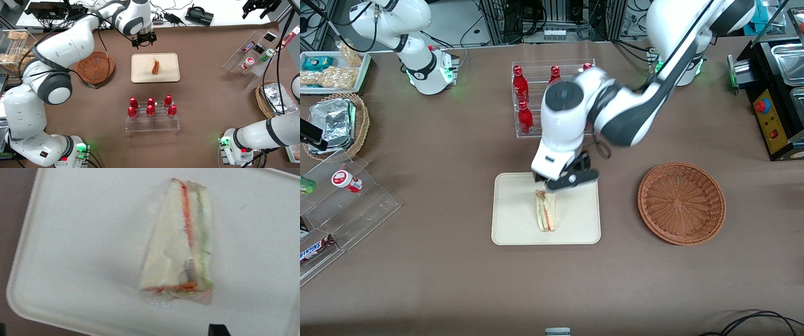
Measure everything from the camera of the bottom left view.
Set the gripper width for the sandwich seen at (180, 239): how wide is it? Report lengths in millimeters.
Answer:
around 75 millimeters
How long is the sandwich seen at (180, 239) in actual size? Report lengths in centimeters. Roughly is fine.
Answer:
around 15 centimeters
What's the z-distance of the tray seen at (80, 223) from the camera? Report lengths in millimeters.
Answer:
around 428 millimeters
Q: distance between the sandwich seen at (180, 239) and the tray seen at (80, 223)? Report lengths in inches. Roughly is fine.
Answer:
around 5 inches
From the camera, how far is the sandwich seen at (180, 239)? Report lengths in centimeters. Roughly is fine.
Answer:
around 42 centimeters
